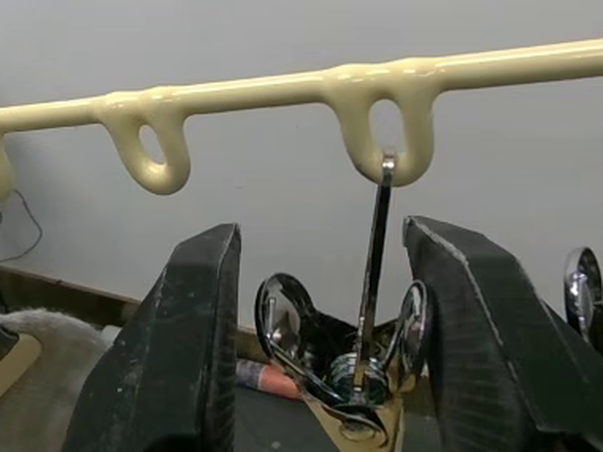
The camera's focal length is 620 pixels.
depth to pixel <365, 344>: 0.107 meters
distance camera to pixel <430, 240>: 0.096 meters
distance from pixel <353, 376> to pixel <419, 108>: 0.045 meters
direct distance pixel <365, 344>–pixel <434, 292>: 0.020 meters
depth of pixel <410, 360>: 0.094 meters
pixel <434, 292> range from camera: 0.092 meters
